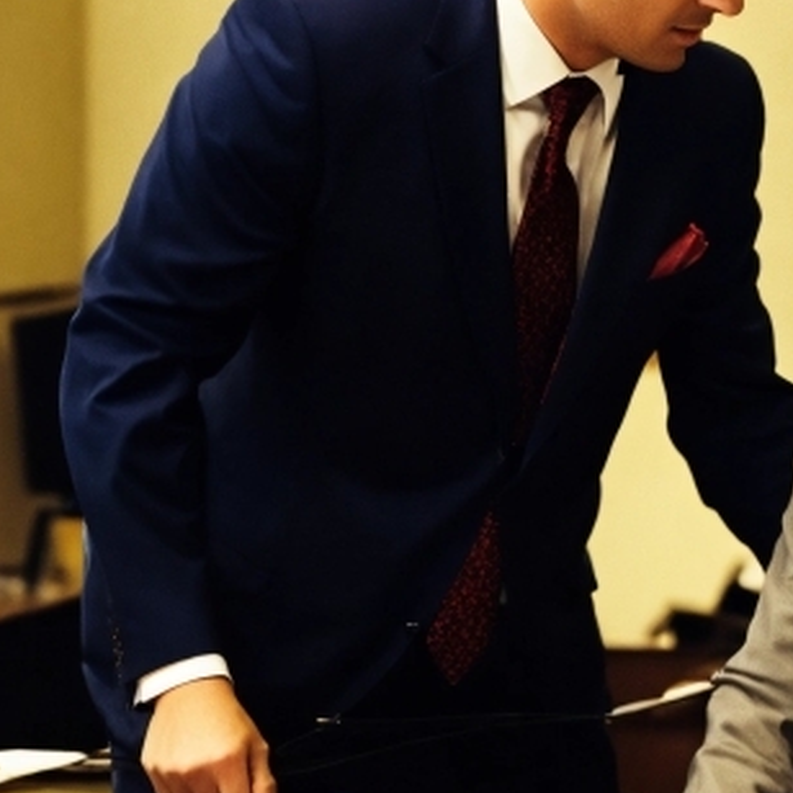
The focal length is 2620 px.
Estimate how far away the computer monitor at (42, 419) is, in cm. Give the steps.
Edge pixels: (42, 312), (44, 497)
True span ≈ 35.5 cm
Span in the image = √((44 - 42)² + (497 - 312)²) = 185 px
Distance from the camera = focal length · true span / span in the image = 2620 · 35.5 / 185 = 502.8 cm
